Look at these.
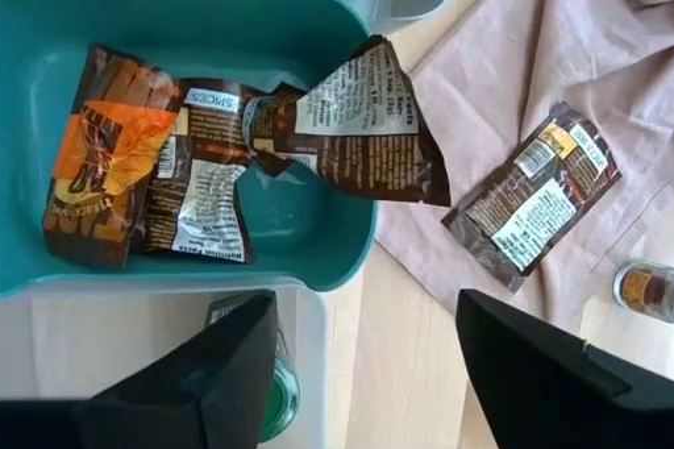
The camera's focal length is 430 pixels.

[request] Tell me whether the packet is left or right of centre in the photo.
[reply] right
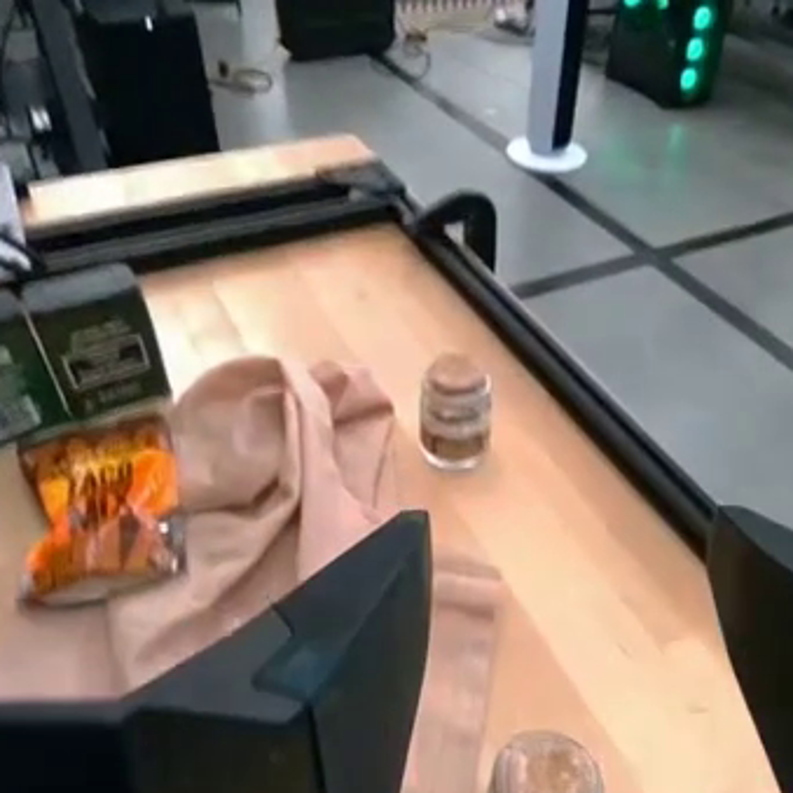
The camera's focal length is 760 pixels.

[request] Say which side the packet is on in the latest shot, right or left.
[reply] left
